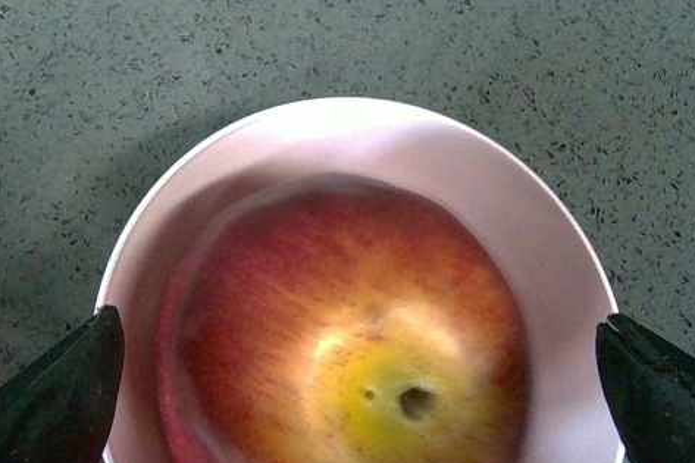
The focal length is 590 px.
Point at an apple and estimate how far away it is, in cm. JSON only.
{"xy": [346, 377], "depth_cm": 10.2}
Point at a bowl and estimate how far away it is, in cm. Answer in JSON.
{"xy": [416, 149], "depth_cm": 13.5}
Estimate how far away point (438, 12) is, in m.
0.211
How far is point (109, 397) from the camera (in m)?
0.096
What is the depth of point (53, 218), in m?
0.166
